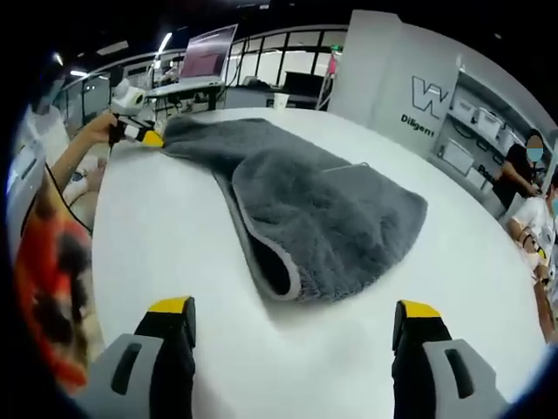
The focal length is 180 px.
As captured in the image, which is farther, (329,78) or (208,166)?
(329,78)

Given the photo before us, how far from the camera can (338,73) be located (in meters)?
2.070

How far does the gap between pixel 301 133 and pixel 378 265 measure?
455 millimetres

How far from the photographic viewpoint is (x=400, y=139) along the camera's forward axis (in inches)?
82.41

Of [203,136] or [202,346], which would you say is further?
[203,136]

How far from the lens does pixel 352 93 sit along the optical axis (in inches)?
84.42

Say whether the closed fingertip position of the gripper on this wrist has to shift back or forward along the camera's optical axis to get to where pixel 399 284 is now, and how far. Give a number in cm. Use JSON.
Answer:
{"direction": "forward", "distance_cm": 4.1}

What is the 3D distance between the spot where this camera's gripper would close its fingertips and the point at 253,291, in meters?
0.043

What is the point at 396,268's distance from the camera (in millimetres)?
186

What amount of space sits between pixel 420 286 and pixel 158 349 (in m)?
0.245

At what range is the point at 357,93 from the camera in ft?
6.895

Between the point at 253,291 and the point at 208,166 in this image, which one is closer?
the point at 253,291

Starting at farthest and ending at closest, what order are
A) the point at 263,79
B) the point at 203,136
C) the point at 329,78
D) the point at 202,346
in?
the point at 263,79 > the point at 329,78 > the point at 203,136 > the point at 202,346

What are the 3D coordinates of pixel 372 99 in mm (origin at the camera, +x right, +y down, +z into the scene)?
(1188, -1682, 2037)

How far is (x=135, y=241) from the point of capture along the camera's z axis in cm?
14.4

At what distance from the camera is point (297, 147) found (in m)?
0.389

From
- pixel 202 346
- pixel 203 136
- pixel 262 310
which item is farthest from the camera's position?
pixel 203 136

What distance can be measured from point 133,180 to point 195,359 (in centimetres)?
27.7

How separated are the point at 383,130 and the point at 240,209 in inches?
108.27

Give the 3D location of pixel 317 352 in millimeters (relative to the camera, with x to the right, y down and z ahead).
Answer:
(21, 100, 111)

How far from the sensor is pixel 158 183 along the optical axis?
220 millimetres

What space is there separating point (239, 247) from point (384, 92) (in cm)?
283.1

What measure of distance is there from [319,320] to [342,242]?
0.086 metres

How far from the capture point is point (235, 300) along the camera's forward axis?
131mm

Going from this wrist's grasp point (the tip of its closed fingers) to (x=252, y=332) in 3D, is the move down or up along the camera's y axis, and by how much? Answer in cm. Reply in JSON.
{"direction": "down", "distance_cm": 2.8}

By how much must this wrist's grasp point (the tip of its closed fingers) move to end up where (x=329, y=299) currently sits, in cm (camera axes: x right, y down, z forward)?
(2.3, 1.5, 1.8)

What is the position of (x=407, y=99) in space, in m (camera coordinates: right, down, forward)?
(1.616, -1.614, 1.744)
